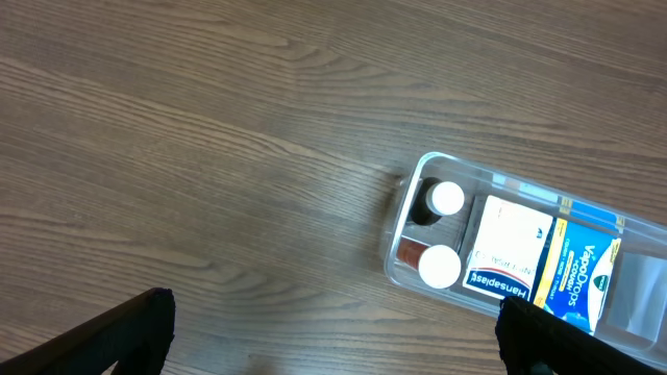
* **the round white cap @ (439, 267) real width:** 3.3 centimetres
